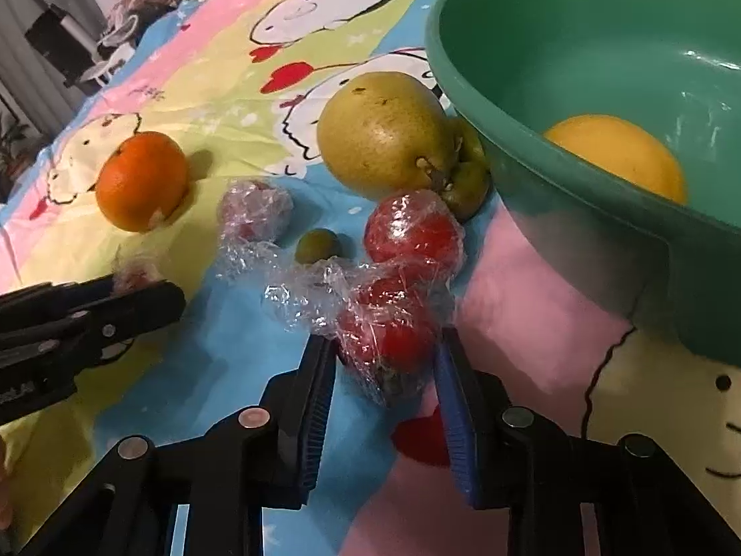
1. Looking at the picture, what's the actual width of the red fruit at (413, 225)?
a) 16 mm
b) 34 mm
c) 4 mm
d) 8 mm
b
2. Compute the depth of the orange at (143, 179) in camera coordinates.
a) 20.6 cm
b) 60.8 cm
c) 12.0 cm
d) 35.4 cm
a
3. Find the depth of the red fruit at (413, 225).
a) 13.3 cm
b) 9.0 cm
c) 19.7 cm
a
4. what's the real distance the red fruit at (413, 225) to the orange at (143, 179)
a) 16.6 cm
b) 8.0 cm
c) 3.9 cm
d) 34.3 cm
a
